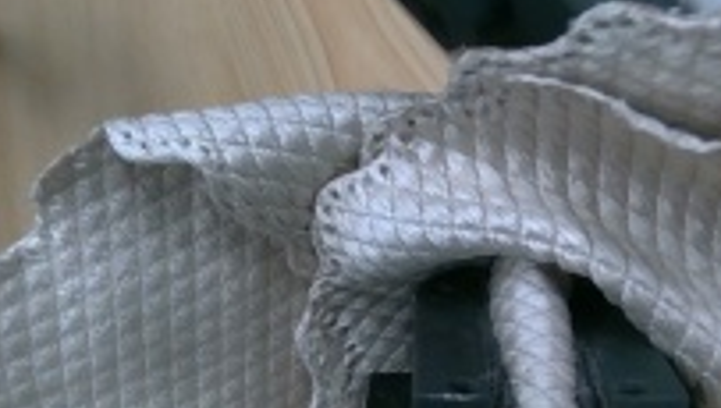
The Euclidean distance from the waffle-weave cloth at (616, 214) to the spot at pixel (72, 235) measures 6.4 cm.
From the viewpoint of this photo, the spot at pixel (673, 218) is 7.9 cm away.
The spot at pixel (591, 221) lies at a distance from the spot at pixel (719, 136) of about 1.6 cm.
In this photo, of the spot at pixel (143, 289) and the spot at pixel (719, 136), the more distant one is the spot at pixel (143, 289).
The waffle-weave cloth at (616, 214) has a depth from the camera of 8.1 cm.
The spot at pixel (587, 395) is at a depth of 7.6 cm.
The camera is separated from the spot at pixel (626, 388) by 7.3 cm.
The estimated depth of the spot at pixel (591, 221) from the camera is 8.2 cm.
